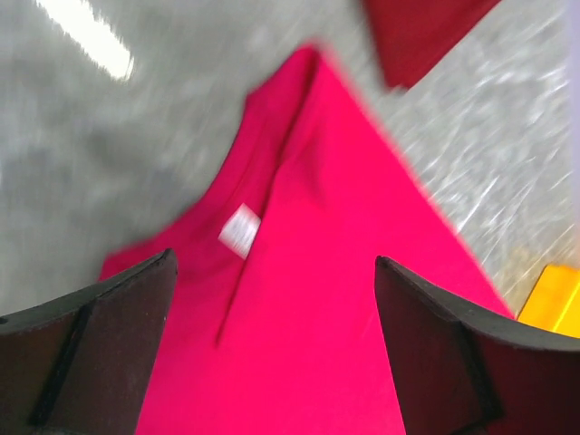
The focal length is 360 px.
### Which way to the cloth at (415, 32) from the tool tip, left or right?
Confirmed: right.

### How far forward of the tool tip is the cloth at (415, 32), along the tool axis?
Around 8.4 inches to go.

